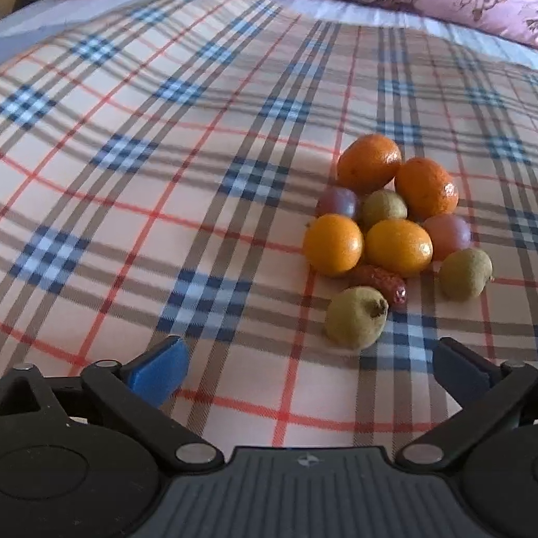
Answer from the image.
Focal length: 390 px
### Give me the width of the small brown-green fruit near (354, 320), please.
About 2.7 cm.

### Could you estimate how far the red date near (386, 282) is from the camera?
About 19.3 cm.

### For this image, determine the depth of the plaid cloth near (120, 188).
About 22.9 cm.

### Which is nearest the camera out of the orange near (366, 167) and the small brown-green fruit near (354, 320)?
The small brown-green fruit.

